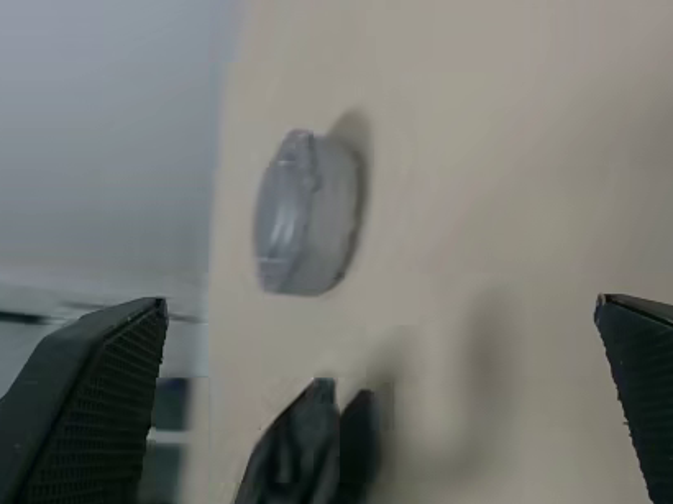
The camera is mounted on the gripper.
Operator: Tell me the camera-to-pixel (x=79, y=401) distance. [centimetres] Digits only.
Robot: 6.7
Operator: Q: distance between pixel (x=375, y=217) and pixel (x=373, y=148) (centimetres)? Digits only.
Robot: 3.7
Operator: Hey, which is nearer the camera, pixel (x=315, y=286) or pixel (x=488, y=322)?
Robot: pixel (x=488, y=322)
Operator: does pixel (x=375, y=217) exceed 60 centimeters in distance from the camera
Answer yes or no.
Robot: No
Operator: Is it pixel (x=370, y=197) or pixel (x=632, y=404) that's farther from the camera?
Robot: pixel (x=370, y=197)
